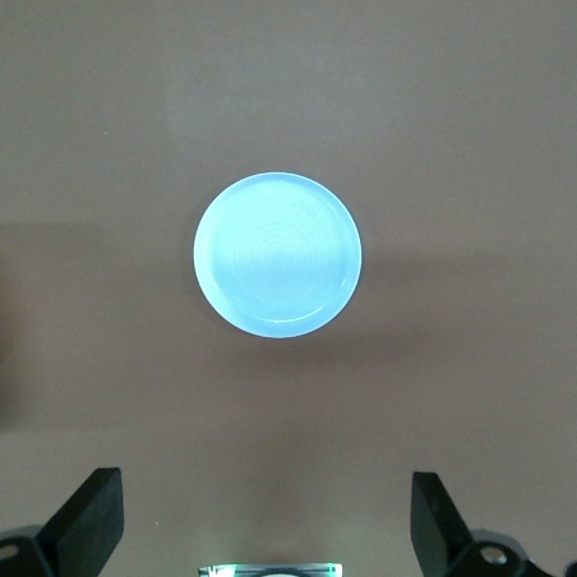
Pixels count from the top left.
In gripper-forward terms, how far away is the light blue plate located at (277,244) from the tips? Answer: 40.3 centimeters along the approach axis.
